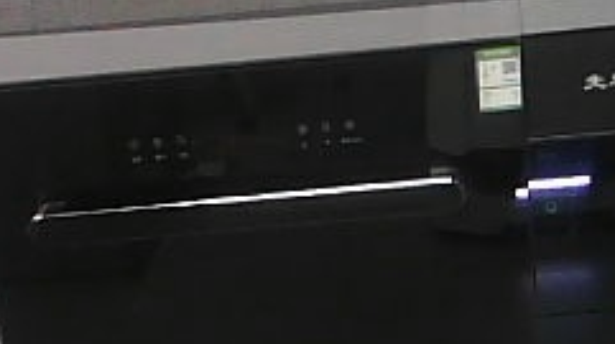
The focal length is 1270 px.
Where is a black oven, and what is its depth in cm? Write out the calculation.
Position in the image: (256, 266)
Endpoints: (2, 337), (528, 291)
Apparent size = √((528 − 2)² + (337 − 291)²) = 528 px
Physical size ≈ 56.5 cm
Distance from the camera = focal length × physical size ÷ apparent size = 1270 × 56.5 ÷ 528 = 135.9 cm
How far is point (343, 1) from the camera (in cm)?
123.2
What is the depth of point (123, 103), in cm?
127.2
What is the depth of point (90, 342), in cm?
136.6
